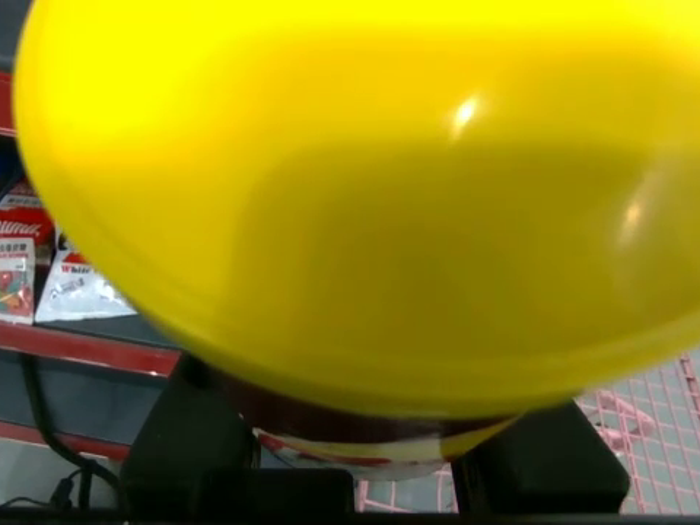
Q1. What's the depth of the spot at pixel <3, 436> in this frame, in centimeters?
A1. Close to 94.9 centimetres.

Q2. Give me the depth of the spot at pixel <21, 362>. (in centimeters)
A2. It's roughly 97.1 centimetres from the lens.

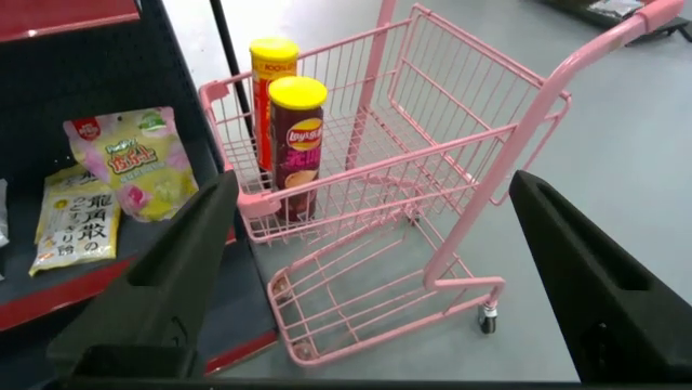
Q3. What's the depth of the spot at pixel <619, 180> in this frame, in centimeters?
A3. Close to 150.7 centimetres.

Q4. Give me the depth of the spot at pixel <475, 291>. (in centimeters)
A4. It's roughly 108.4 centimetres from the lens.

